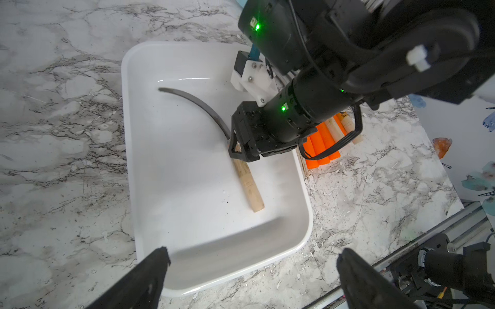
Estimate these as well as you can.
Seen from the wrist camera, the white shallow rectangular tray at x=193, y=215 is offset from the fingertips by 3.7 inches to the left.
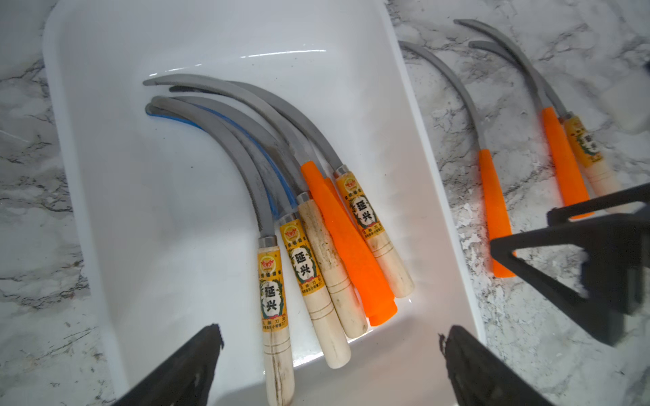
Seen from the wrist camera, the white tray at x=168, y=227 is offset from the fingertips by 5.7 inches to the left.
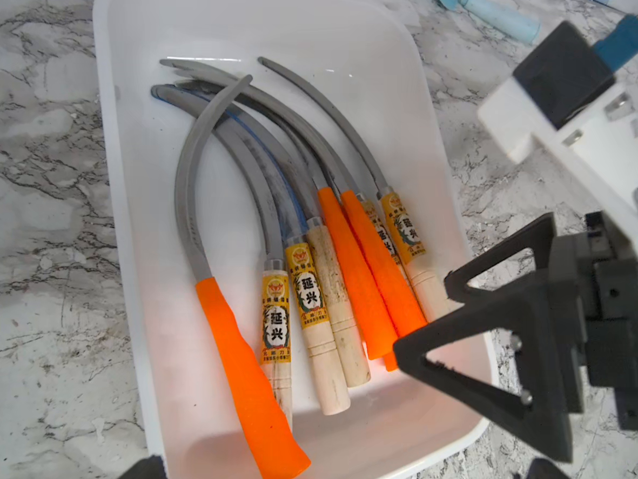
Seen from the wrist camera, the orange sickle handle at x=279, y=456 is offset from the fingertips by 1.4 inches to the left.
